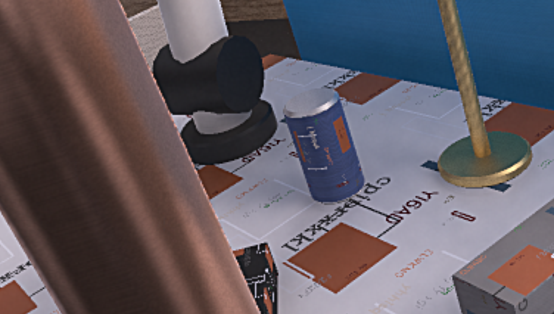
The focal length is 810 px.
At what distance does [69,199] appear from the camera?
0.310 metres

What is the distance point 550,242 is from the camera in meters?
0.640

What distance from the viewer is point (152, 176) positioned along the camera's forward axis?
12.73 inches

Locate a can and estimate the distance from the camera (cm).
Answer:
(324, 145), 90.4 cm

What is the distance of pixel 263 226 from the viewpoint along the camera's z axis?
3.115 feet

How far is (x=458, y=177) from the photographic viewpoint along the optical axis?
88.5 centimetres

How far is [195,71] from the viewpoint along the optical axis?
108.7 centimetres

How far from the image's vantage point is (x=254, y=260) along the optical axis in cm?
81.8

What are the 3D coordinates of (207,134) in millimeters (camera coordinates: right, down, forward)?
(-99, -32, 1144)

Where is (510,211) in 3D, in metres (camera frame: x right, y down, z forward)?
(0.236, 0.055, 0.825)

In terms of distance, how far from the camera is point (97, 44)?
29.6 cm

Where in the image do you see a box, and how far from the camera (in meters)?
(547,286), 0.607 meters
